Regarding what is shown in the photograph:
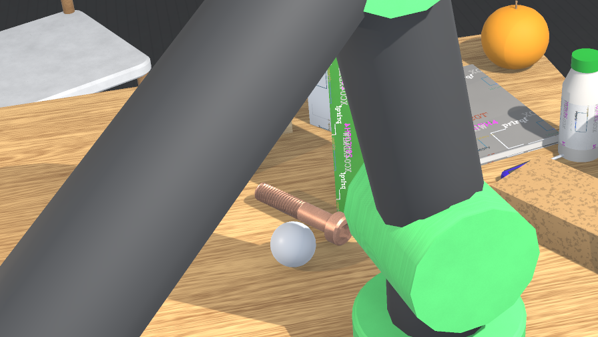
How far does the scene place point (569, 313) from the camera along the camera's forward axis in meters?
0.869

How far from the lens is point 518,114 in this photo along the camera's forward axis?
1140mm

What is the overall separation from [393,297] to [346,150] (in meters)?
0.205

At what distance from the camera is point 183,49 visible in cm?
56.2

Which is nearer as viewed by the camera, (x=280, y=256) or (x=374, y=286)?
(x=374, y=286)

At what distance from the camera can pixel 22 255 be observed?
523 mm

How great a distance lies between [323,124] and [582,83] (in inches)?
11.68

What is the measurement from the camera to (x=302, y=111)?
1.206m

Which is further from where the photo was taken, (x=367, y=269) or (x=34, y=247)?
(x=367, y=269)

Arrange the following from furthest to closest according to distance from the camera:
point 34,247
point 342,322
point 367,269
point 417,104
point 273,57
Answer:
point 367,269, point 342,322, point 417,104, point 273,57, point 34,247

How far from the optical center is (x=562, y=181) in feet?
3.174

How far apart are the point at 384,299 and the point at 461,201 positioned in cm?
15.2

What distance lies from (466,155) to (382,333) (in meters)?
0.178

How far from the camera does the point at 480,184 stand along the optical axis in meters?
0.746

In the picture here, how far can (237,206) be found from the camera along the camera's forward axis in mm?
1046

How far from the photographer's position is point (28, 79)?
2.206 metres

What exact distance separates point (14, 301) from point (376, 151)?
0.295 metres

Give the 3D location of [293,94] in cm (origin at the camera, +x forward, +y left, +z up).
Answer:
(57.2, 0.3, 4.2)

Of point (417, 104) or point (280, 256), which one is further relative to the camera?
point (280, 256)

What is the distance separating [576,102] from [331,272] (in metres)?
0.315

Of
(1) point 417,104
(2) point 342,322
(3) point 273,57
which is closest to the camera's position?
(3) point 273,57

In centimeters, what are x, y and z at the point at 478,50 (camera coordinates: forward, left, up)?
(130.7, -23.2, 15.2)

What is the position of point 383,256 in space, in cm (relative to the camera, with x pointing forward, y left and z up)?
(76.6, -6.4, -6.6)
